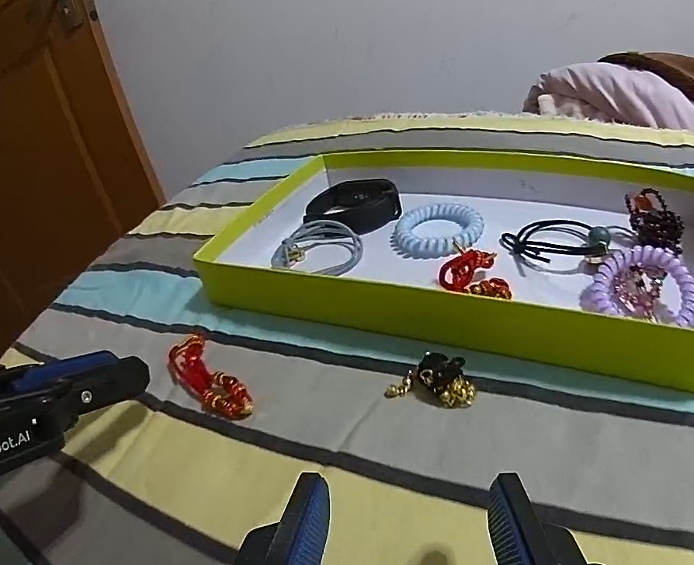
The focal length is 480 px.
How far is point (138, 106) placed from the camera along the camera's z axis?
1.275 meters

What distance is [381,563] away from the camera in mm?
136

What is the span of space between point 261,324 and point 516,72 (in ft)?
4.257

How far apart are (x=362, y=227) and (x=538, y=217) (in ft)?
0.364

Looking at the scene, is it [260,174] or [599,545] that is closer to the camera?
[599,545]

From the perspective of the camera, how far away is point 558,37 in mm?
1184

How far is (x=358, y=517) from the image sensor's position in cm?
15.2

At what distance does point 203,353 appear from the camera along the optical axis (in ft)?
0.833

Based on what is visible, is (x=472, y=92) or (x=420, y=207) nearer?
(x=420, y=207)

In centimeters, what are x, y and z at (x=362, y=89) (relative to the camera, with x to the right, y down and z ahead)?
(3.0, -55.0, 128.4)

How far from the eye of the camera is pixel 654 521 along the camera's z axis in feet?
0.389

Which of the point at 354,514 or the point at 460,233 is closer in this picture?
the point at 354,514

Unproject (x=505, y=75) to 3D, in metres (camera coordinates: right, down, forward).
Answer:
(0.438, -0.623, 1.257)

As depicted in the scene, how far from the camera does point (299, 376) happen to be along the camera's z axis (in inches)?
8.65

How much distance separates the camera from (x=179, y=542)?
0.158 meters

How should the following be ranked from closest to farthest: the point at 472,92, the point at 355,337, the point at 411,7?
the point at 355,337 → the point at 411,7 → the point at 472,92

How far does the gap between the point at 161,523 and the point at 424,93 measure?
132.5 centimetres

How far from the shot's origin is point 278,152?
51.7cm

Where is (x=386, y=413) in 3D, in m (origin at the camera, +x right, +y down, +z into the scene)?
(0.016, 0.053, 0.189)

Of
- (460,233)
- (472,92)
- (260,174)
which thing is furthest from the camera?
(472,92)

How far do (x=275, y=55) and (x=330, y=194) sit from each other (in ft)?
3.496

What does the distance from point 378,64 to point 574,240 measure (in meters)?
1.154
